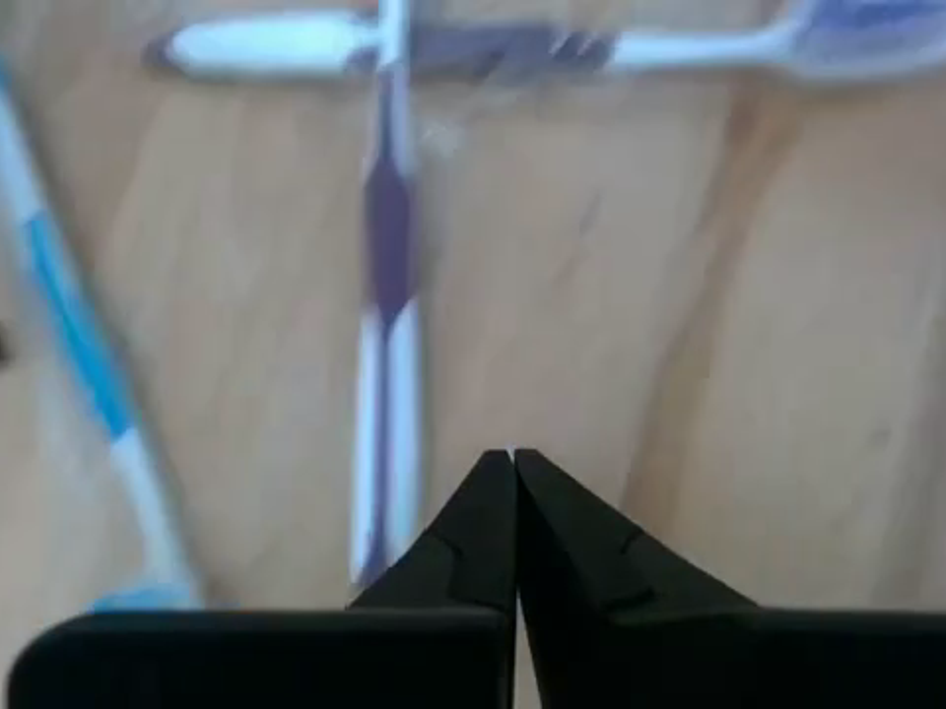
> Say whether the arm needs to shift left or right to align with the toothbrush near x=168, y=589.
Left
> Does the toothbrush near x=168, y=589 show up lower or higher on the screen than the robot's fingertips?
Lower
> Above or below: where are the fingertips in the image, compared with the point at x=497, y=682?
Above
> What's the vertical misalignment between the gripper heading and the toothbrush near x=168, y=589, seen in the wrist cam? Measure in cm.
4.0 centimeters down
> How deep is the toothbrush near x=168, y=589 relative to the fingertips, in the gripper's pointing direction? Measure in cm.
About 1.8 centimeters
